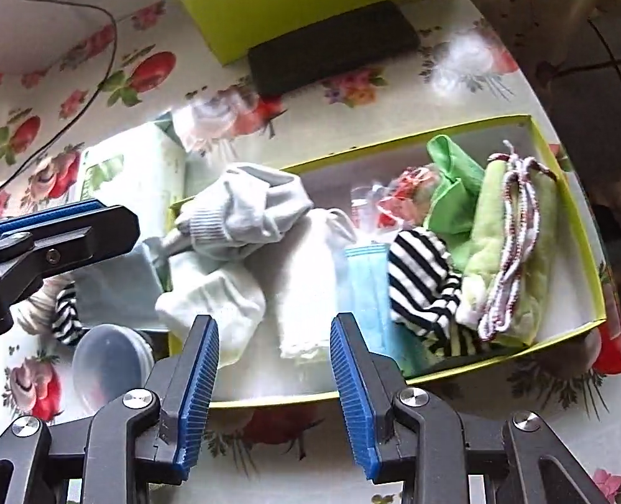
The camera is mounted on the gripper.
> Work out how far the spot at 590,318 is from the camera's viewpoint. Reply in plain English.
The distance between the lens and the spot at 590,318 is 196 millimeters.
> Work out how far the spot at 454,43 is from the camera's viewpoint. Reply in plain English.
The distance between the lens and the spot at 454,43 is 305 millimeters.
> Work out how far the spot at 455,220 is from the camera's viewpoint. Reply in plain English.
The distance between the lens and the spot at 455,220 is 229 millimeters.
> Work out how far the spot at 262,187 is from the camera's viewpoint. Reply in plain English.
The distance between the lens and the spot at 262,187 is 247 millimeters.
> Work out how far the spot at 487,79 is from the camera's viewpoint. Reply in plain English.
The distance between the lens and the spot at 487,79 is 286 millimeters.
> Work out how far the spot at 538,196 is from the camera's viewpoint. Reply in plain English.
The distance between the lens and the spot at 538,196 is 203 millimeters.
